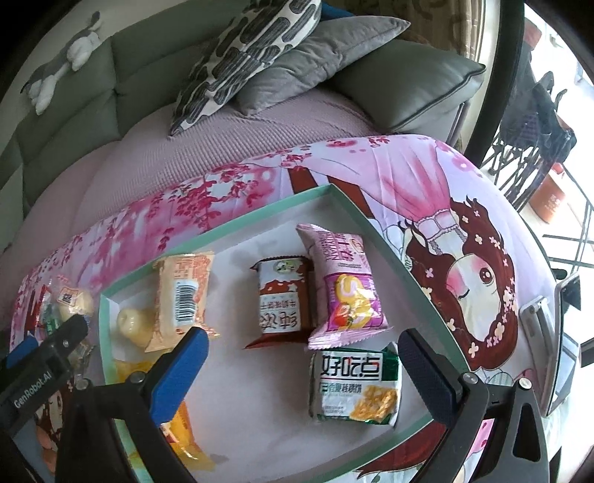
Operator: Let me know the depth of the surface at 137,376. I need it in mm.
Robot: 61 mm
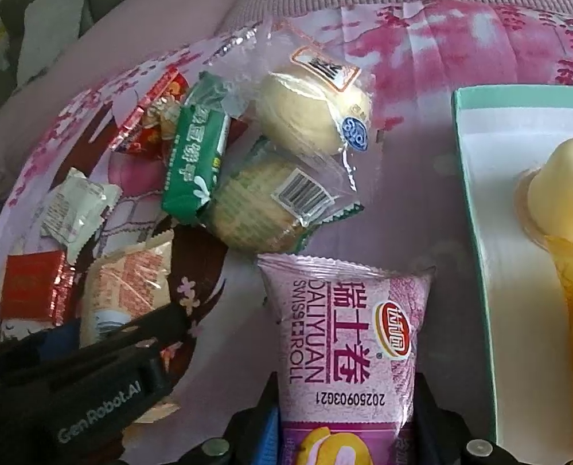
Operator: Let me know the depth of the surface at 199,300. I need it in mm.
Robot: 177 mm
